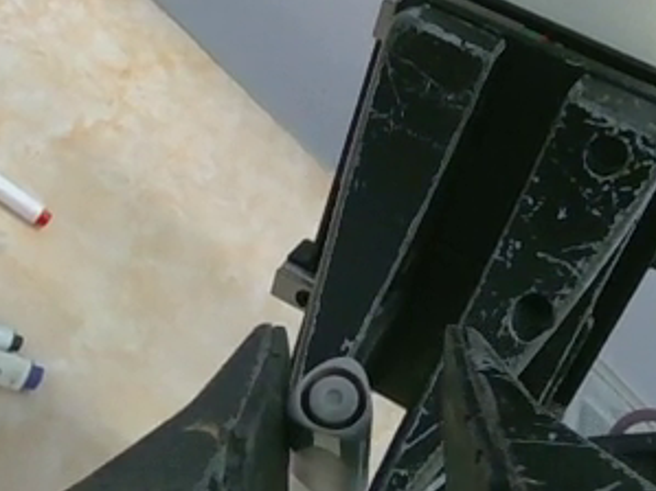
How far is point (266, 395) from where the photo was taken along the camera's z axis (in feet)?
0.377

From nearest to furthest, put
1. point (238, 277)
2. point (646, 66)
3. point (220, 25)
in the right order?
point (646, 66) < point (238, 277) < point (220, 25)

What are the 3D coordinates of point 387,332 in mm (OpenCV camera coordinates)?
(13, 18, 196)

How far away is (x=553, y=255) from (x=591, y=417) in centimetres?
53.6

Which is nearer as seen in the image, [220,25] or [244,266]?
[244,266]

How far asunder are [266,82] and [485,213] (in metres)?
0.520

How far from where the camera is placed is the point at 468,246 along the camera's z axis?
7.60 inches

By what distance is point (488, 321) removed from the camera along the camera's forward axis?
0.582 feet

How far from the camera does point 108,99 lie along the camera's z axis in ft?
1.736

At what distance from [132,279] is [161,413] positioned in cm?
7.1

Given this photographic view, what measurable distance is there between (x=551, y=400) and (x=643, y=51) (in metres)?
0.081

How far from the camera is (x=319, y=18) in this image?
0.663 metres

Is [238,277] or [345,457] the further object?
[238,277]

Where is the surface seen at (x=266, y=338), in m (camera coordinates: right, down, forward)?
(-0.009, 0.013, 0.136)

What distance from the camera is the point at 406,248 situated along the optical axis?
0.184 meters

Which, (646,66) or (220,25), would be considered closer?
(646,66)

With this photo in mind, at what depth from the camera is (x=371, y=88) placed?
182 mm

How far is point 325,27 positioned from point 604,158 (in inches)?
20.41

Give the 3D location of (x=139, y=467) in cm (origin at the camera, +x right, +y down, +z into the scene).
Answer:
(-1.8, 2.1, 9.1)

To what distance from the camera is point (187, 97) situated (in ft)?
1.900

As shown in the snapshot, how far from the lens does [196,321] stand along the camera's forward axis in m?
0.477

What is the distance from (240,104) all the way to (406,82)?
0.442 m

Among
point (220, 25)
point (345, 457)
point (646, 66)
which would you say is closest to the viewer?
point (345, 457)
